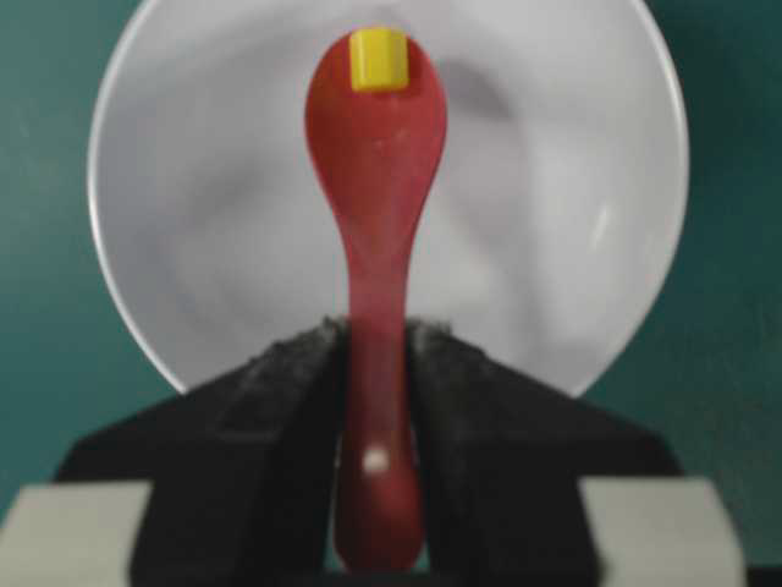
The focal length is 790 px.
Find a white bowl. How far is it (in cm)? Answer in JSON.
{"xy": [550, 229], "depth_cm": 23.7}
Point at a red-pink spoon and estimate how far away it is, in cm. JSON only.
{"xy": [375, 143], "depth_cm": 16.3}
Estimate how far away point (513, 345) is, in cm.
22.9
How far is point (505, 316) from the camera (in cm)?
23.6
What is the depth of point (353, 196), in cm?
16.2
